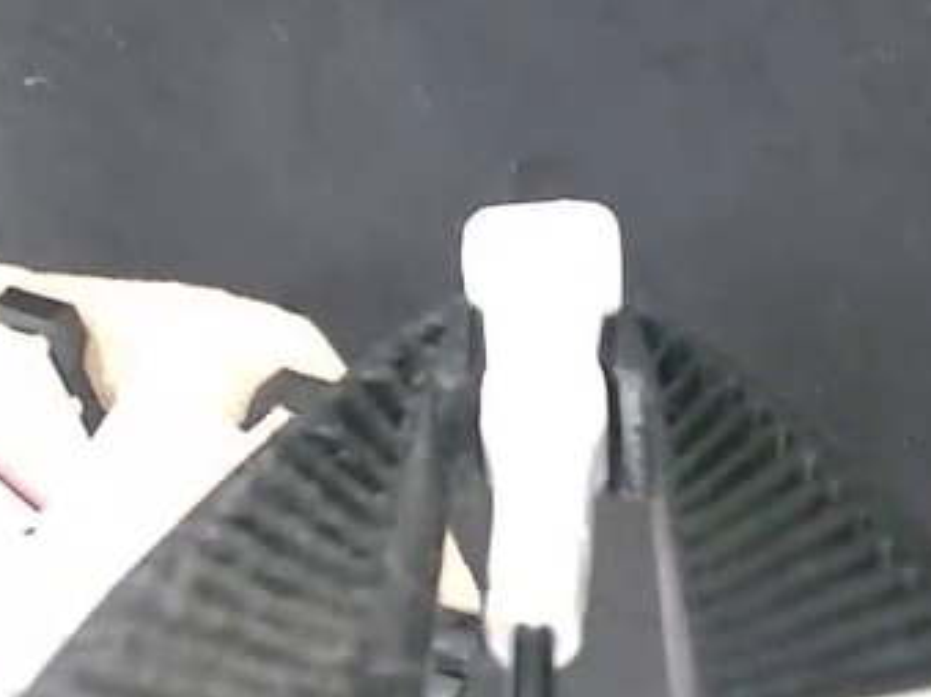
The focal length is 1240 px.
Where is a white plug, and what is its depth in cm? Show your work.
Pixel: (542, 264)
Edges: (542, 204), (542, 627)
Apparent size = 627 − 204 = 423 px
Real size ≈ 4.3 cm
Depth = focal length × real size ÷ apparent size = 1240 × 4.3 ÷ 423 = 12.6 cm
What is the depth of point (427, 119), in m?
0.208
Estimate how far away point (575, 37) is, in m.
0.200
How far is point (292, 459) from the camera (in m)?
0.104
